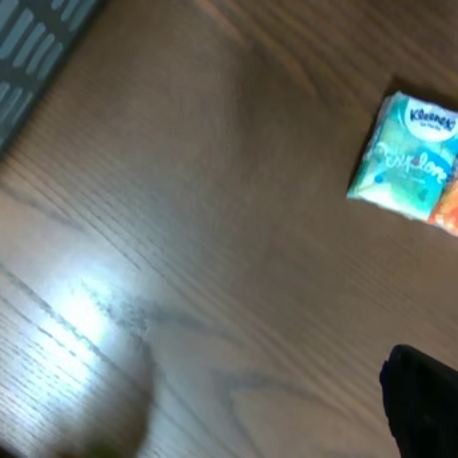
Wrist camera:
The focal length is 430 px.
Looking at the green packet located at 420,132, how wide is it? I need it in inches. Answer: ~2.2 in
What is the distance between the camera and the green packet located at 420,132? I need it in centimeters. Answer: ~28.1 cm
